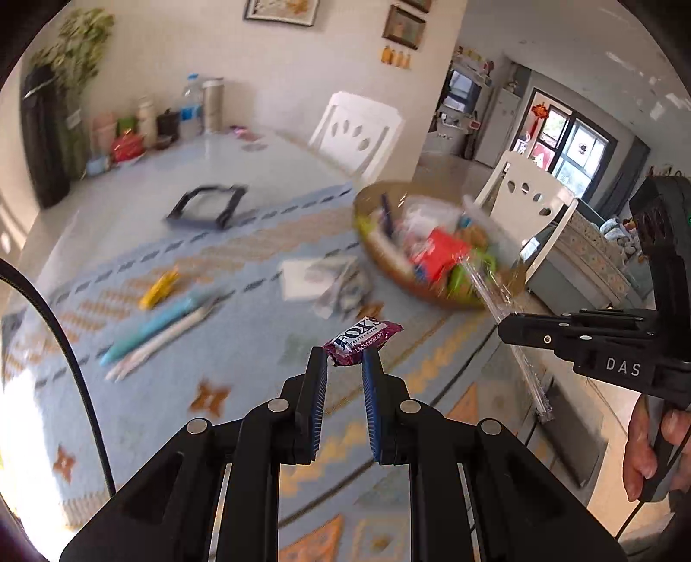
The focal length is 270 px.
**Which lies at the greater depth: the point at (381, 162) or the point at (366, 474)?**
The point at (381, 162) is further.

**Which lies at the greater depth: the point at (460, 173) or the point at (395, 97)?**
The point at (460, 173) is further.

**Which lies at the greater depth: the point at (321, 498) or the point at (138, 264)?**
The point at (138, 264) is further.

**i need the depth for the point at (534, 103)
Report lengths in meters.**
3.308 m or so.

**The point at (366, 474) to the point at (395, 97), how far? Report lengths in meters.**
~1.482 m

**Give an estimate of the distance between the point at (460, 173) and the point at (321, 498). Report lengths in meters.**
Approximately 4.313 m.

